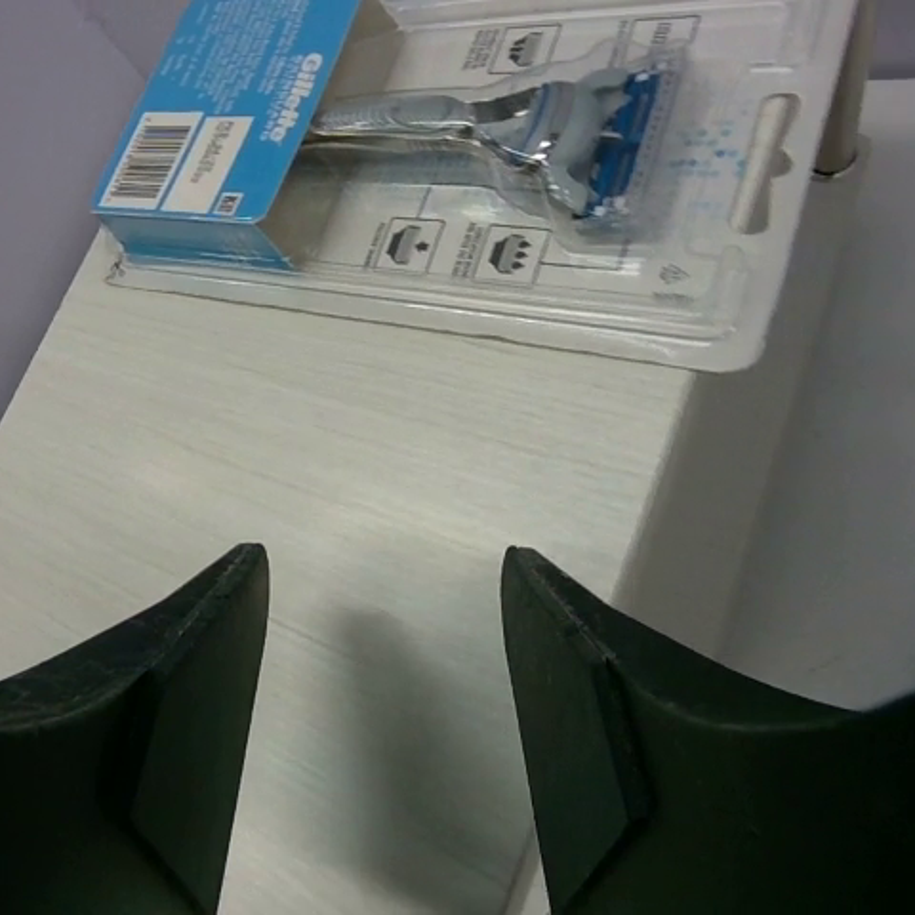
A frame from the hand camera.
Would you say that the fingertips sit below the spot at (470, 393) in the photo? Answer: yes
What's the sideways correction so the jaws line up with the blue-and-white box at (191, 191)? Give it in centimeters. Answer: 4.9 left
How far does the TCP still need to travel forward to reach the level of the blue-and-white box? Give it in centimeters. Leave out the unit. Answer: 10.3
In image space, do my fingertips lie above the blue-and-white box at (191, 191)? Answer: no
